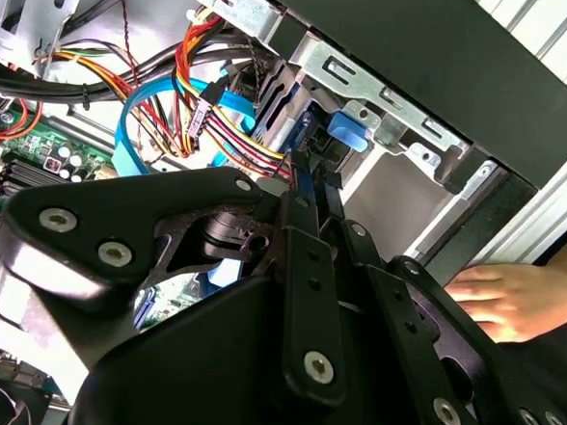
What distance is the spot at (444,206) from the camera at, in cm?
It's about 17cm away.
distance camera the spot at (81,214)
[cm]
7cm.
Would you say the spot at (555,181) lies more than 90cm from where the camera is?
No
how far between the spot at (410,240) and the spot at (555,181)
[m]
Close to 0.29m.
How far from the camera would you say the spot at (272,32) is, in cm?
The depth is 13cm.
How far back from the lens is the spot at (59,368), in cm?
The camera is 7cm from the spot at (59,368).
